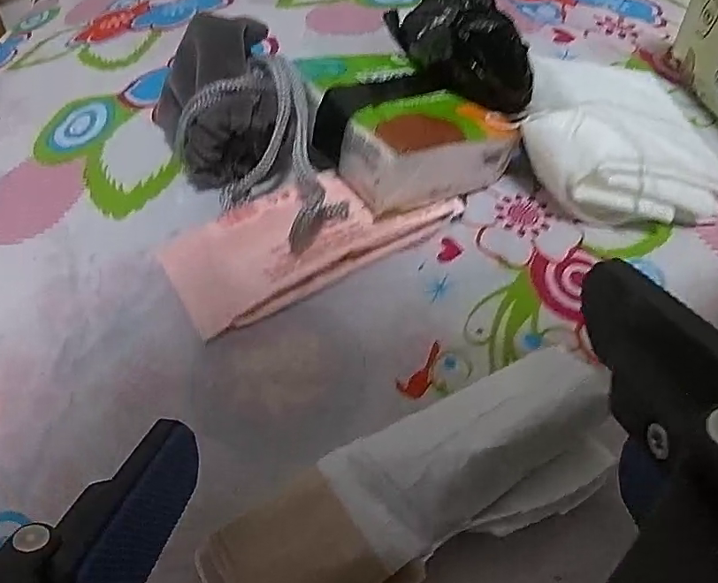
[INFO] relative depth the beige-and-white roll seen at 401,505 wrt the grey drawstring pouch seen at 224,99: -2.4 inches
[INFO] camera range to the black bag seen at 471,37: 6.3 inches
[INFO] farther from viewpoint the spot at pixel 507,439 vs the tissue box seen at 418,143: The tissue box seen at 418,143
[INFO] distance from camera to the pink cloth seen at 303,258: 6.1 inches
